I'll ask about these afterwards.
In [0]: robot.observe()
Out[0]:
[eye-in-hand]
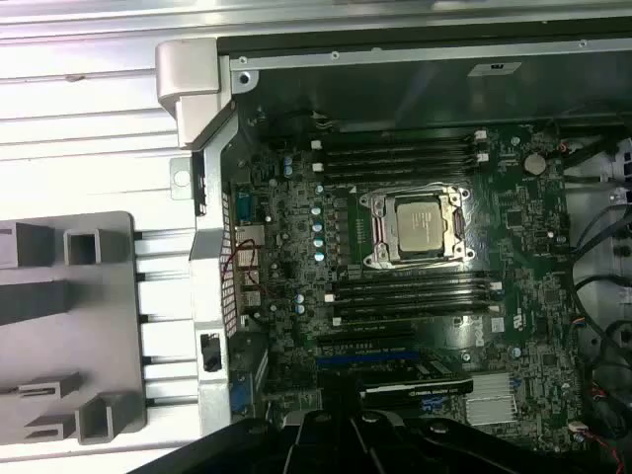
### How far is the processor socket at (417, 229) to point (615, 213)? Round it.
Approx. 8 inches

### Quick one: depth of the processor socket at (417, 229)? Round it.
Approx. 14 inches

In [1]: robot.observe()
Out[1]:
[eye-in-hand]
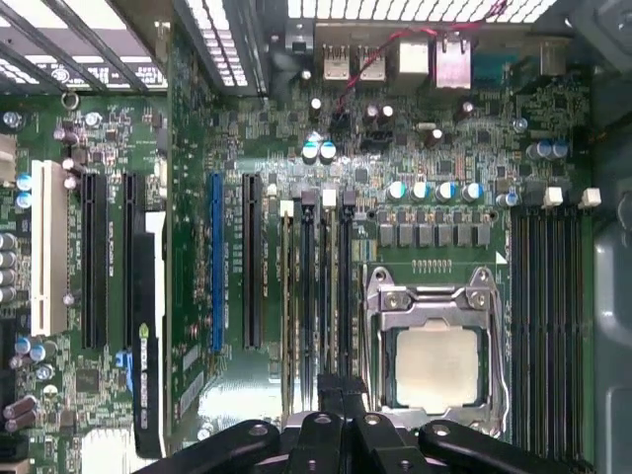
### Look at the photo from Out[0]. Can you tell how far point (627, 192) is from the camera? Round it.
Approx. 14 inches

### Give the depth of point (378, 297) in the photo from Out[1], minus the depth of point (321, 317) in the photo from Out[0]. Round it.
-6 inches

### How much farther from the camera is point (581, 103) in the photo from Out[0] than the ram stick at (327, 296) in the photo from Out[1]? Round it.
5 inches

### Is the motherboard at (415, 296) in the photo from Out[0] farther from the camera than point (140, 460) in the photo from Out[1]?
Yep

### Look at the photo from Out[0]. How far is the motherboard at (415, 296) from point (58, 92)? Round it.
Approx. 15 inches

